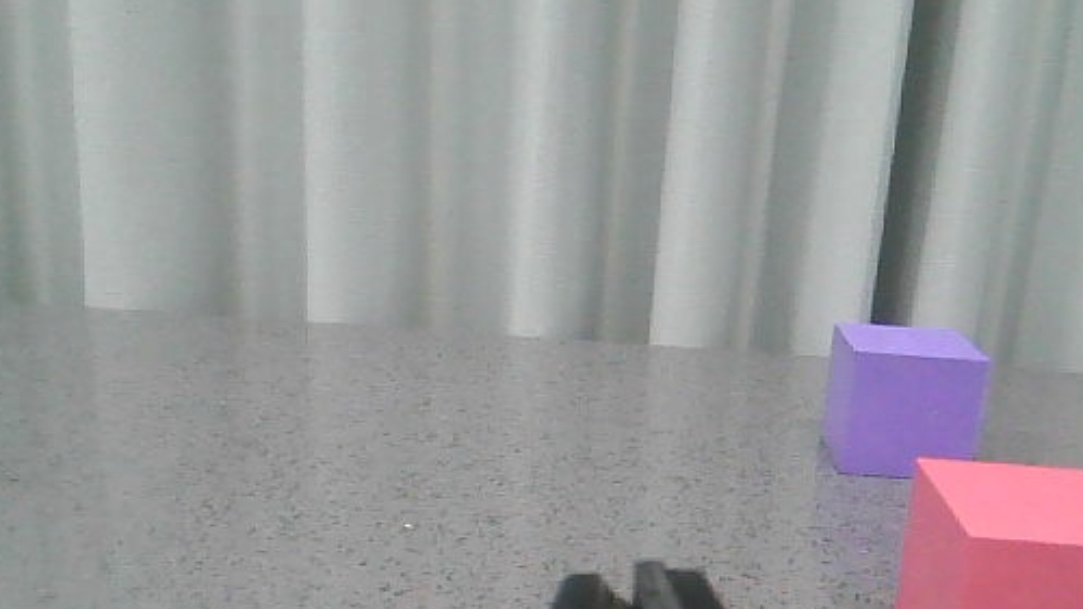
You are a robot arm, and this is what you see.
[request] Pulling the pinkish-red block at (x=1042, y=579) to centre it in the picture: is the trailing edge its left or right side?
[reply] right
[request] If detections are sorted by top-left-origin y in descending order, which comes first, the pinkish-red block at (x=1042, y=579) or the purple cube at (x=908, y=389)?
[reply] the pinkish-red block
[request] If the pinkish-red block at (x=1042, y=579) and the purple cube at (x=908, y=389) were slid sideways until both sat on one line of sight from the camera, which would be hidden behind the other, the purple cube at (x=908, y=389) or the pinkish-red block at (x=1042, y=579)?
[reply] the purple cube
